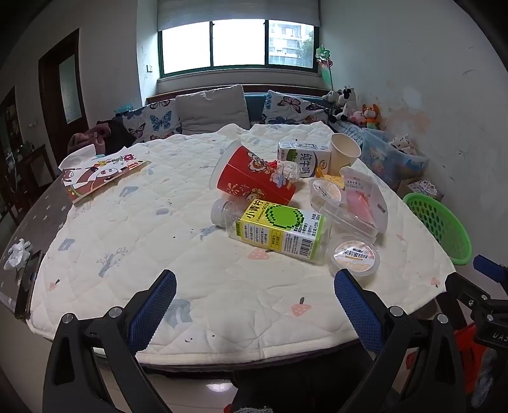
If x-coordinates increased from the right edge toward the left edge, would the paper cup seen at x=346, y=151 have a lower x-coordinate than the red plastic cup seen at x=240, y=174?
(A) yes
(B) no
A
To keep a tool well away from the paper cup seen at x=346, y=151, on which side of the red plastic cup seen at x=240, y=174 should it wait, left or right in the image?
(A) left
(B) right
A
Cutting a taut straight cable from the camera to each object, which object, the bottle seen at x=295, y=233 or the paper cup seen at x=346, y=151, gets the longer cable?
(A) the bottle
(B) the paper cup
B
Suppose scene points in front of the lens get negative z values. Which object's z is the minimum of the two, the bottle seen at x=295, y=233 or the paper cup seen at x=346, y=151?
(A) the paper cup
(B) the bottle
A
